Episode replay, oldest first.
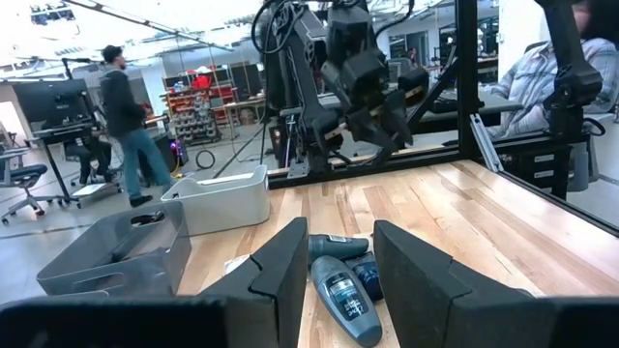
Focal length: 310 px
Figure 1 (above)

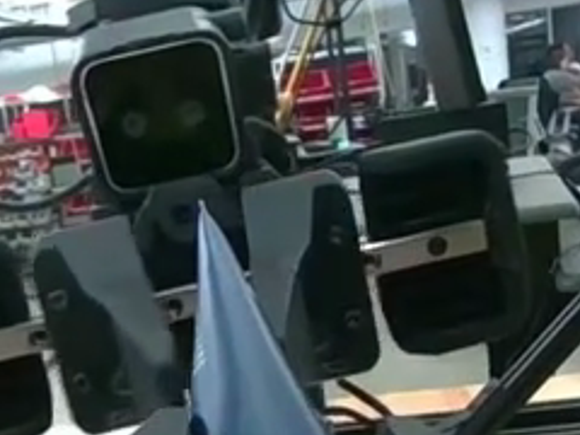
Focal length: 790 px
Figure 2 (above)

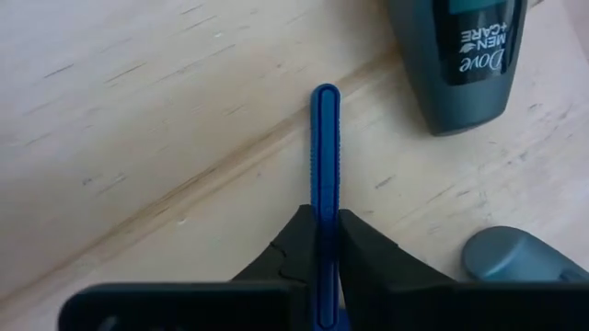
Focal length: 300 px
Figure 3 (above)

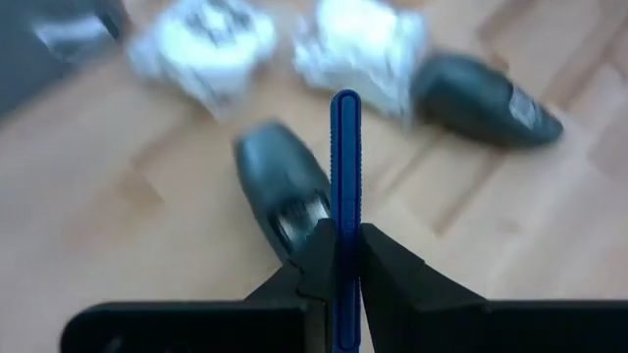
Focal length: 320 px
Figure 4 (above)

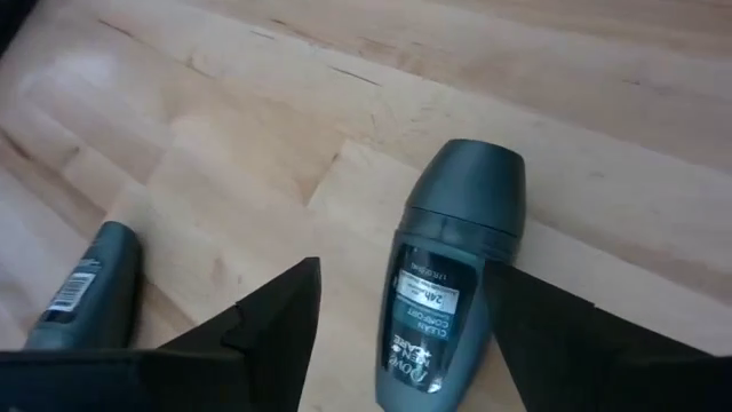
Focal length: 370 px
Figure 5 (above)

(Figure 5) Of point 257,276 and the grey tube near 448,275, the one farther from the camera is point 257,276.
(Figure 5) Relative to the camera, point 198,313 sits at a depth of 20 centimeters.
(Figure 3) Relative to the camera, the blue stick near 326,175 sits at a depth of 10 centimeters.
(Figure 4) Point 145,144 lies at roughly 20 centimeters from the camera.
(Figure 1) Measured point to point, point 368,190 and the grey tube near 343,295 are 23 centimeters apart.
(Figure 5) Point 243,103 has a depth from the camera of 23 centimeters.
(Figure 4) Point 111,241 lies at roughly 18 centimeters from the camera.
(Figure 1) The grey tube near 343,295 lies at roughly 28 centimeters from the camera.
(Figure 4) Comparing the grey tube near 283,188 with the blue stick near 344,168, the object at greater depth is the grey tube.
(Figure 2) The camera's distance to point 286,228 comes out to 20 centimeters.
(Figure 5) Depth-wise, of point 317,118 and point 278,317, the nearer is point 278,317.
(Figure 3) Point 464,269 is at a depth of 12 centimeters.
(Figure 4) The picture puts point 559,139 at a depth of 24 centimeters.
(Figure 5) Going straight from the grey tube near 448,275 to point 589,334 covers 6 centimeters.
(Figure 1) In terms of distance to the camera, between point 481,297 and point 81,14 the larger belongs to point 81,14.
